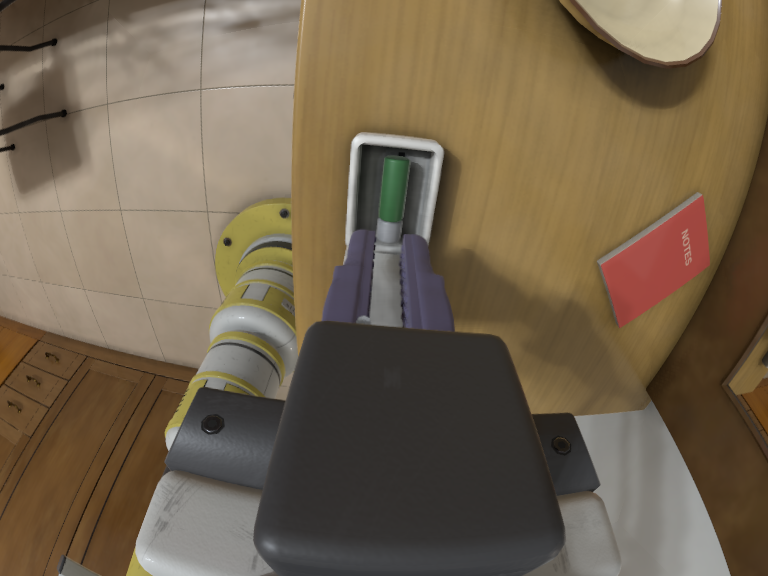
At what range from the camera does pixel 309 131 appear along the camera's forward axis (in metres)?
0.179

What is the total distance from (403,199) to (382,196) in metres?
0.012

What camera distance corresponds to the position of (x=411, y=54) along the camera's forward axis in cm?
15.5

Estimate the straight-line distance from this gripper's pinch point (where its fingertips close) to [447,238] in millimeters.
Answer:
61

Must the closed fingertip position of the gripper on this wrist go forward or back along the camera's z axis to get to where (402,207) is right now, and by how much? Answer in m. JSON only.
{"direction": "forward", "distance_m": 0.021}

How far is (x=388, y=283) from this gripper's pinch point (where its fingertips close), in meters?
0.021

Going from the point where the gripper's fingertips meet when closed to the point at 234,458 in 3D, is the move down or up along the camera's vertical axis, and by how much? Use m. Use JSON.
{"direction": "down", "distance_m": 0.049}

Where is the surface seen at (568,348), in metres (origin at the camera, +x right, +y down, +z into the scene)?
(0.158, 0.052, 0.265)

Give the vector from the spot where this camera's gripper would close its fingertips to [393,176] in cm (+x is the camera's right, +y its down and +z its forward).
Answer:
(0.3, -3.9, 0.9)

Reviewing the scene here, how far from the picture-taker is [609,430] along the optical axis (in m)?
0.409

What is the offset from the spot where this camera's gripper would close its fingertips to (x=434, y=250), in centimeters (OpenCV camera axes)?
(3.0, -0.4, 5.2)

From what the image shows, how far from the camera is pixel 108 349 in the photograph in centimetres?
115.1

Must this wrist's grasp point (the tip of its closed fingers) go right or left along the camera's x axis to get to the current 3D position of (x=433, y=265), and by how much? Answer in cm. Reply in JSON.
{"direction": "right", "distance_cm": 3.1}

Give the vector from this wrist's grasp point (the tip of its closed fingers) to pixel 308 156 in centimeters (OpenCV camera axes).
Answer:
(-4.6, -5.7, 2.0)

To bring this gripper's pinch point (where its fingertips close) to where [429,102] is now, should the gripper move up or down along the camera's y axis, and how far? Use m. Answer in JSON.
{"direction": "up", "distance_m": 0.082}

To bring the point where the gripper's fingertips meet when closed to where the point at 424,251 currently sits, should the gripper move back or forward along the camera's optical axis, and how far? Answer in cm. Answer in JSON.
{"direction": "back", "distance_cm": 1.9}

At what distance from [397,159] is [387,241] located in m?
0.048

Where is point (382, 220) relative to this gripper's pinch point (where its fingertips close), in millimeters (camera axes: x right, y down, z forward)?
(-3, -19, 25)

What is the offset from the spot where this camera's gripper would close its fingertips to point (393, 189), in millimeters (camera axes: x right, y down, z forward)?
(3, -33, 12)
